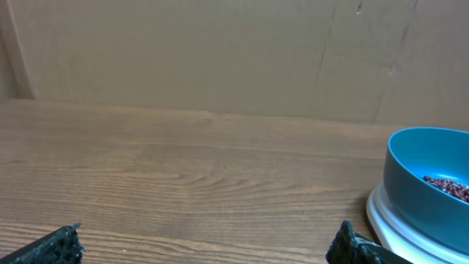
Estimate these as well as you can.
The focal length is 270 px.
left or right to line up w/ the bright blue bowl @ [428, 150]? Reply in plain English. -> From what I can see, right.
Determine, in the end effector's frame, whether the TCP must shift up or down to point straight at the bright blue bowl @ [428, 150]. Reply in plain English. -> Move the gripper down.
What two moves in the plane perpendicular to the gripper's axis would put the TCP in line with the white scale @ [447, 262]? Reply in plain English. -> Go 228 millimeters right and 138 millimeters down.
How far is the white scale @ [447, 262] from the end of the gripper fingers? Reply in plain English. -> The gap is 287 millimeters.
